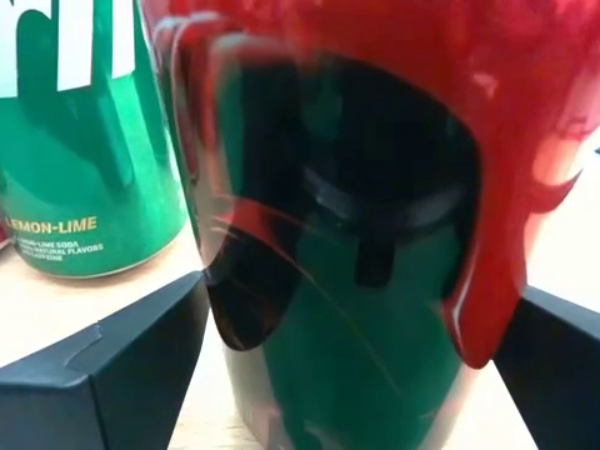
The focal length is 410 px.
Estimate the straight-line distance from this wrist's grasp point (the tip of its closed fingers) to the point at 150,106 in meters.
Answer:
0.08

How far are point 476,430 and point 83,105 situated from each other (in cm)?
13.8

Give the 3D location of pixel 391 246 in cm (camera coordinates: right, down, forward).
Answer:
(1.4, 0.3, 6.1)

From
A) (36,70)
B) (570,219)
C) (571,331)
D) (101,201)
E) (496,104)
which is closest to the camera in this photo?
(496,104)

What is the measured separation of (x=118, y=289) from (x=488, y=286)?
127mm

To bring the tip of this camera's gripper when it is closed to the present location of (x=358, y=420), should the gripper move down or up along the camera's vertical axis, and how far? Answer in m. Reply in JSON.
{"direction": "down", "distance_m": 0.023}

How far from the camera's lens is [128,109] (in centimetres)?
11.8

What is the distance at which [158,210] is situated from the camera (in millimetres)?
142

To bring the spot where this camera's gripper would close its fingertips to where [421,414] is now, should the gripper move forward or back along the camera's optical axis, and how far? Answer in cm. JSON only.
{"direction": "back", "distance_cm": 2.2}

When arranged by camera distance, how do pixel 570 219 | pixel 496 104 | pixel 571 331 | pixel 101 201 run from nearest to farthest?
pixel 496 104 → pixel 571 331 → pixel 101 201 → pixel 570 219

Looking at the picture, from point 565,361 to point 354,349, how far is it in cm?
3.9

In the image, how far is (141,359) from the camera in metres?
0.07

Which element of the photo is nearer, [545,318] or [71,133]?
[545,318]

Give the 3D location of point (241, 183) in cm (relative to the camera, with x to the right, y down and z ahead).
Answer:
(-0.9, -0.6, 6.2)

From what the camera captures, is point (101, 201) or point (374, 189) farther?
point (101, 201)

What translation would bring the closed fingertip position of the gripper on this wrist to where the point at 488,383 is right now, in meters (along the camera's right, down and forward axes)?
(0.043, 0.030, 0.010)

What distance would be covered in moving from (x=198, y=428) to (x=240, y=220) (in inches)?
2.90

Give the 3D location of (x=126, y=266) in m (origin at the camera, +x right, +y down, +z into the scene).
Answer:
(-0.061, 0.015, 0.145)

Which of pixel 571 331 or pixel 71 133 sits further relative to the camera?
pixel 71 133

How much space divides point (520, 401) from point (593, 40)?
7.3 cm

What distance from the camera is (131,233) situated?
13.8cm

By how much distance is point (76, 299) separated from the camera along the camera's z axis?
0.478 ft

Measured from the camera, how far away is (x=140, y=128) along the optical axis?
12.4 cm

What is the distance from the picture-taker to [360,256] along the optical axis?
0.06 meters

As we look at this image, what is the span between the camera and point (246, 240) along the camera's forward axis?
69 millimetres

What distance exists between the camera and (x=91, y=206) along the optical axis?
12.7 cm

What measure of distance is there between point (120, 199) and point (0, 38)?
0.05m
